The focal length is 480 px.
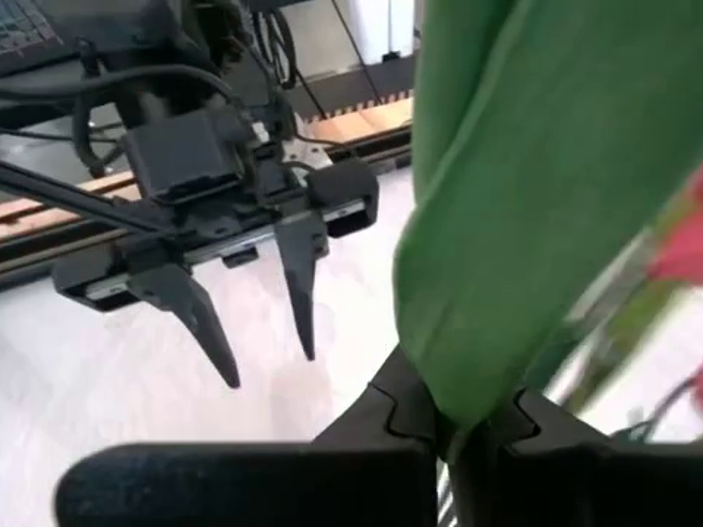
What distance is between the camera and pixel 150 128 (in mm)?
236

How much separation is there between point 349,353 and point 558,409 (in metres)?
0.370

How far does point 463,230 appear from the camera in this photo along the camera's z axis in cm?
6.4

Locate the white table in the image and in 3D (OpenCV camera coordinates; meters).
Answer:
(5, 403), at (-0.296, 0.120, 0.428)

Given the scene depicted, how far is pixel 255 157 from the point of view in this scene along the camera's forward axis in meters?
0.265

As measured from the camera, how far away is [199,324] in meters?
0.274

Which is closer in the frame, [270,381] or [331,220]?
[331,220]

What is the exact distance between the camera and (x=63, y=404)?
0.420 meters

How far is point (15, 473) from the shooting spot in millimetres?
380

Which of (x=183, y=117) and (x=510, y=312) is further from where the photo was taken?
(x=183, y=117)

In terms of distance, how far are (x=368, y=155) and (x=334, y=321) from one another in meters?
0.274

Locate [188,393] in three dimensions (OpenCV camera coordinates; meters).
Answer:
(-0.138, 0.111, 0.416)

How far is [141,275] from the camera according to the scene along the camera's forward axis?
26.6 centimetres

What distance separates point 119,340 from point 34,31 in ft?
2.187

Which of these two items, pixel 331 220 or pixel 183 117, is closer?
pixel 183 117

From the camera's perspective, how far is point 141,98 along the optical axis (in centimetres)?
26.1

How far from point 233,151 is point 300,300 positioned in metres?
0.091

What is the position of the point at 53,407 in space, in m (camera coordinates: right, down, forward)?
(-0.251, 0.122, 0.419)
